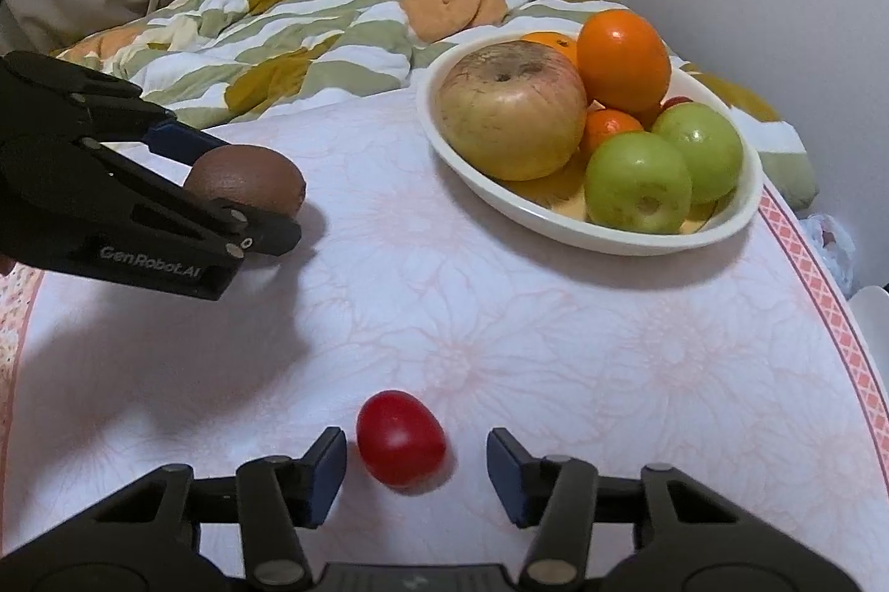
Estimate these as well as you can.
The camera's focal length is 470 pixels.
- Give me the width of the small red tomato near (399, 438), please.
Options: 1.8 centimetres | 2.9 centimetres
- 2.9 centimetres
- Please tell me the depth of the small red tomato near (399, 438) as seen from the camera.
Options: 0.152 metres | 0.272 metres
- 0.152 metres
